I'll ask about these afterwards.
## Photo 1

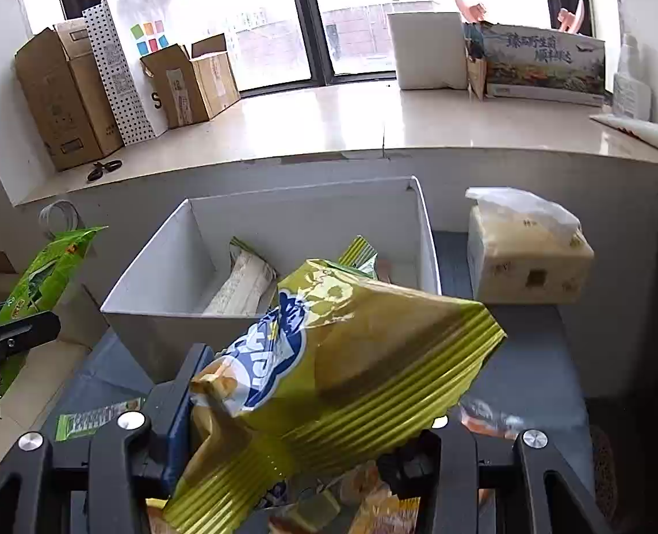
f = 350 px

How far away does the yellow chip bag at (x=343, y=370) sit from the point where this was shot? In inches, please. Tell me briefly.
The yellow chip bag at (x=343, y=370) sits about 3.0 inches away.
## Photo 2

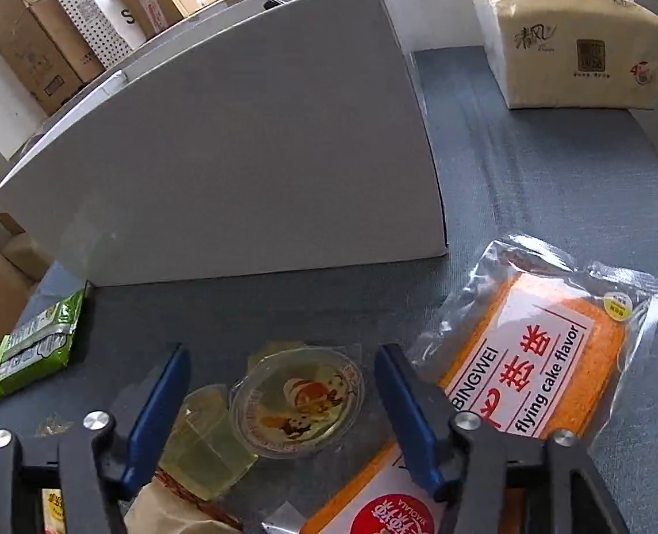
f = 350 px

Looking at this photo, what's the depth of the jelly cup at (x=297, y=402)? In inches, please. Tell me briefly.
Close to 4.4 inches.
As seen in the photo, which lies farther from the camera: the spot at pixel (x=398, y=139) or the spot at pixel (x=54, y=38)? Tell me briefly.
The spot at pixel (x=54, y=38), it's more distant.
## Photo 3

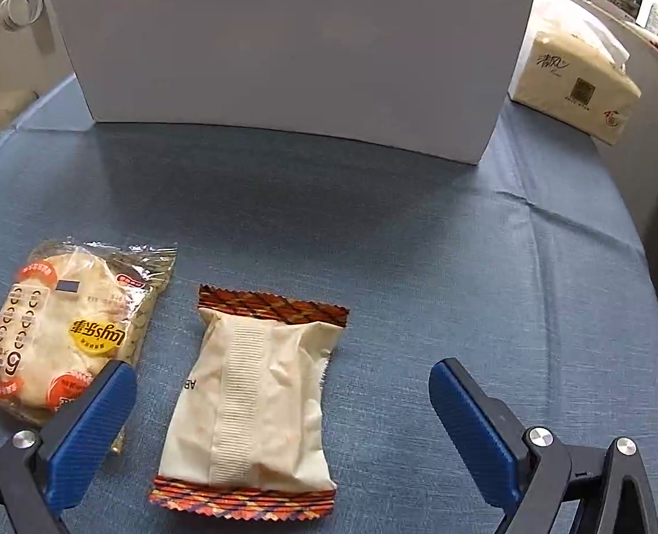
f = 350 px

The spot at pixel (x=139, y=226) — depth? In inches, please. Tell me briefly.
Depth: 6.4 inches.
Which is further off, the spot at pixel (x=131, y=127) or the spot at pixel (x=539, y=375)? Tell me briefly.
Looks like the spot at pixel (x=131, y=127).
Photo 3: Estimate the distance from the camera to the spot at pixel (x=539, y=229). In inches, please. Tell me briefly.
The depth is 7.4 inches.
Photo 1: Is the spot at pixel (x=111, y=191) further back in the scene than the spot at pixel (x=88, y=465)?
Yes.
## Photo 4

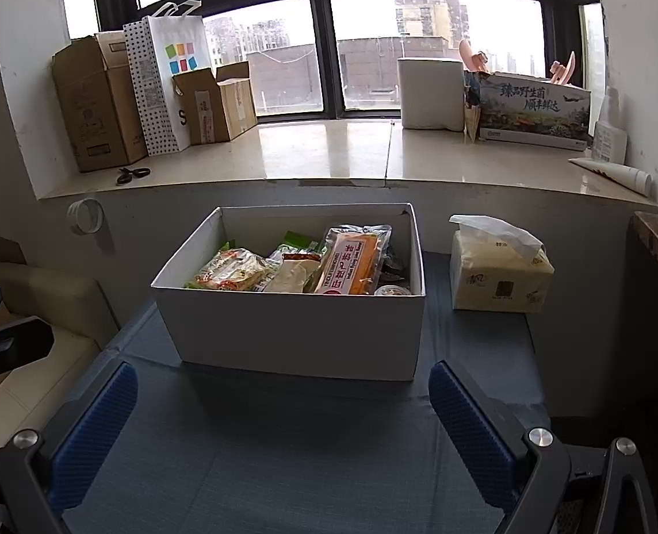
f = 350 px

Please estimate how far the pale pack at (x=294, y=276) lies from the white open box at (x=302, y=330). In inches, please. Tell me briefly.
3.0 inches
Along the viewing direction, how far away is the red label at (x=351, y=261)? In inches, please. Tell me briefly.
Its depth is about 16.3 inches.
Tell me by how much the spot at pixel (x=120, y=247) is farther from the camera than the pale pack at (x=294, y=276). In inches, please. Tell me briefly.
The gap is 13.3 inches.
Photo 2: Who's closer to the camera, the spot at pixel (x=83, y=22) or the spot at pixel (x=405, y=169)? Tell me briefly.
The spot at pixel (x=405, y=169), by the look of it.
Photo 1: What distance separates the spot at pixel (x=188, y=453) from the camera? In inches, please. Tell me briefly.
2.9 inches, roughly.
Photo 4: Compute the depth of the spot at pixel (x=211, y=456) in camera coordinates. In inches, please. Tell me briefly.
It's about 12.0 inches away.
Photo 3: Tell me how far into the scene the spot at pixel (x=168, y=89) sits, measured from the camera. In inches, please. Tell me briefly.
The spot at pixel (x=168, y=89) sits about 7.5 inches away.
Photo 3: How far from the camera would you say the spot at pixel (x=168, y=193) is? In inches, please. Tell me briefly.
Estimated at 7.0 inches.
